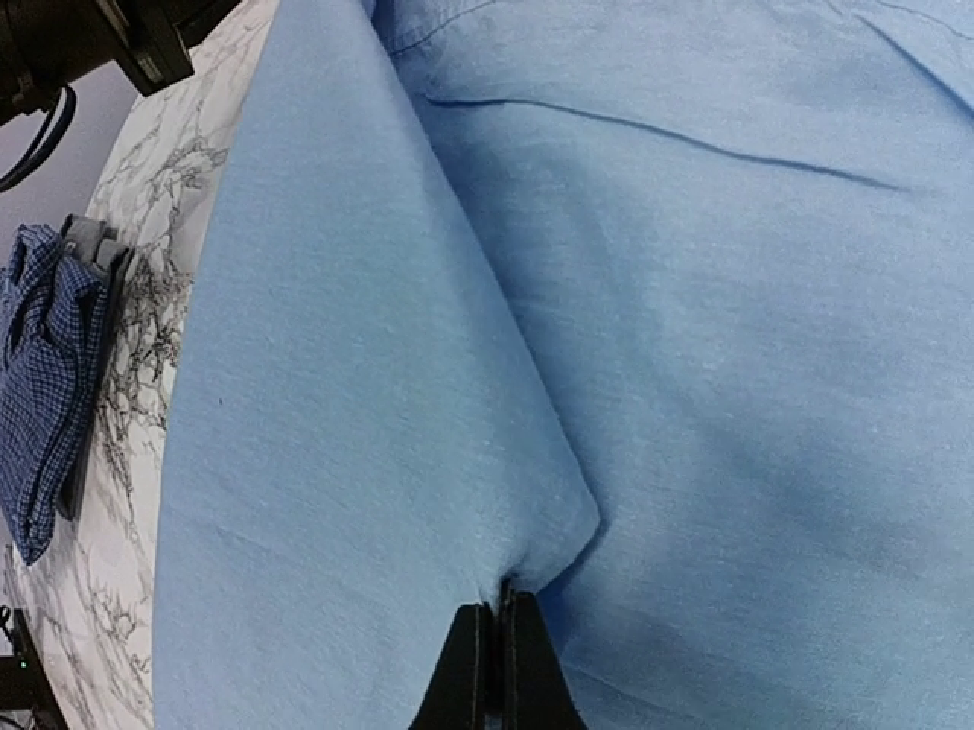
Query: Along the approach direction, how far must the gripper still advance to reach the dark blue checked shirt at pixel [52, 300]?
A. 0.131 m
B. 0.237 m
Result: B. 0.237 m
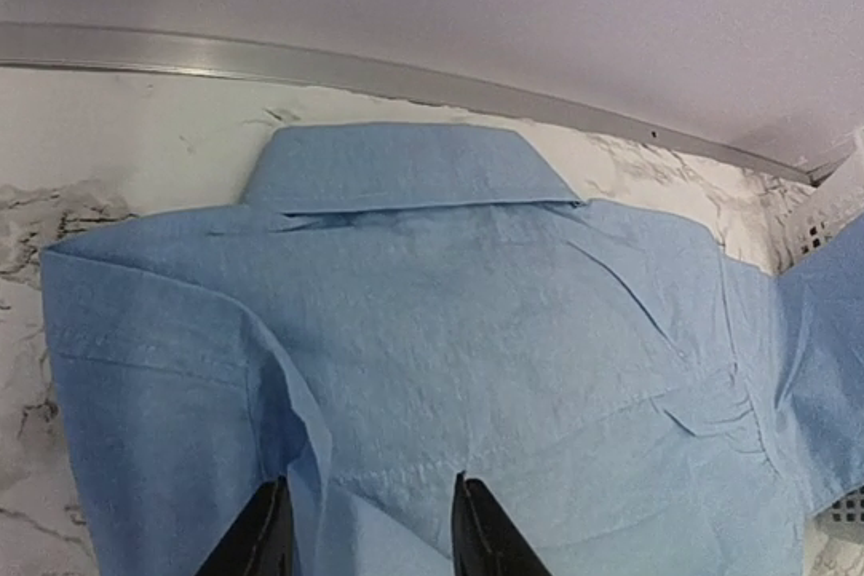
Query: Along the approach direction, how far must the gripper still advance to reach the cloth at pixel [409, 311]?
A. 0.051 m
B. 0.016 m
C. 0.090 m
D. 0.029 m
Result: C. 0.090 m
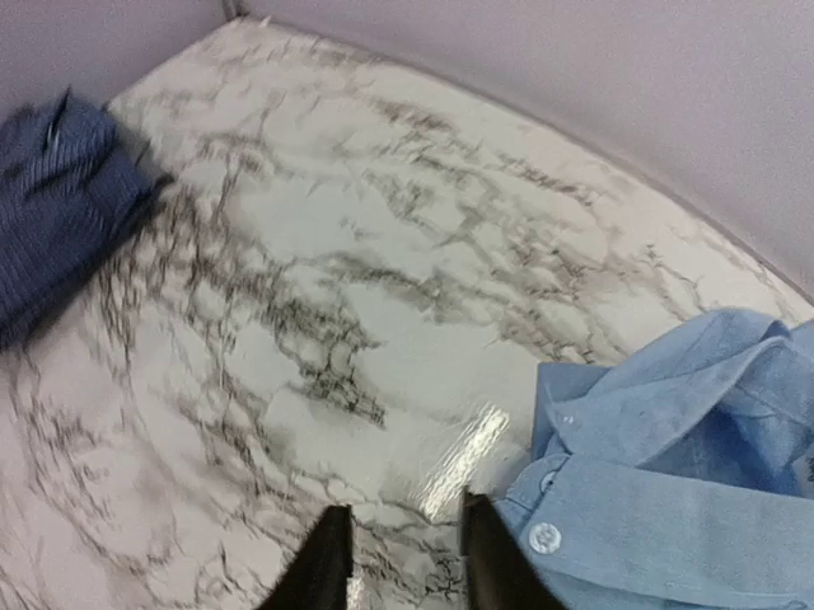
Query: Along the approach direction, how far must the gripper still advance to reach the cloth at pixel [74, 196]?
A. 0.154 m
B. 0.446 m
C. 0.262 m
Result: C. 0.262 m
